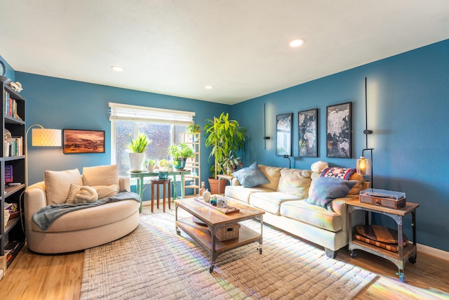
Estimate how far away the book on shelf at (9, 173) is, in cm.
261.3
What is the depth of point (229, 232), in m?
2.365
